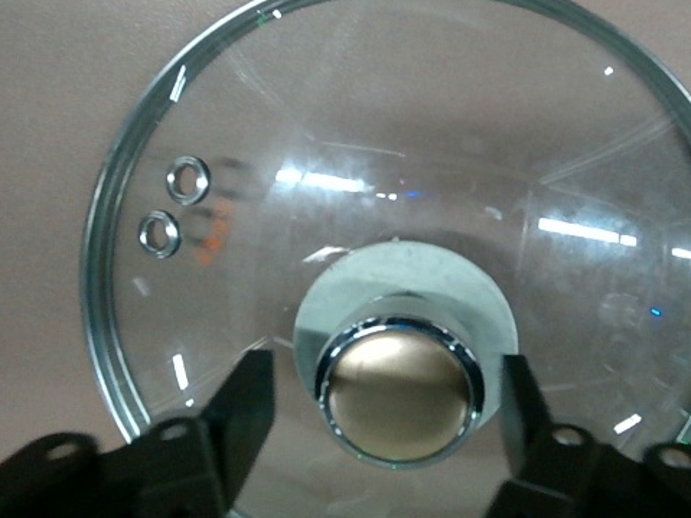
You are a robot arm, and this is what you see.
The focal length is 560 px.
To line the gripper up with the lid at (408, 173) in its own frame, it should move 0.2 in to the right and 2.5 in up.
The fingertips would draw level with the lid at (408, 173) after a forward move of 1.6 in.
